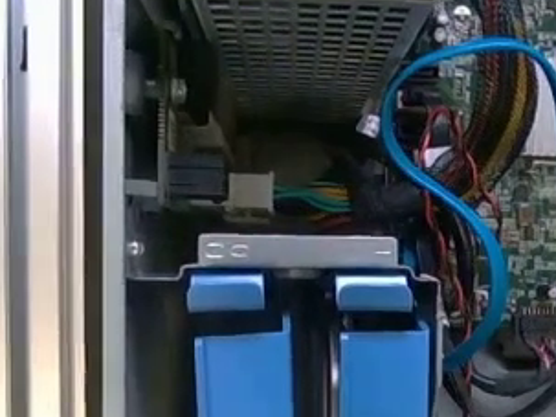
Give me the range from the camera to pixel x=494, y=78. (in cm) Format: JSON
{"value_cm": 23.8}
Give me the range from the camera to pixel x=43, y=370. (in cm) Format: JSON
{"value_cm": 31.0}
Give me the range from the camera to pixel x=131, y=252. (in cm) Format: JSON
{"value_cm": 15.7}
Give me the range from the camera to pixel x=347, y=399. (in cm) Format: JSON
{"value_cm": 15.8}
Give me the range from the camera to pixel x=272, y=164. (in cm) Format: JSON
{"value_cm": 29.8}
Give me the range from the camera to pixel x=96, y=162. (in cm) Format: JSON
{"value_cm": 15.3}
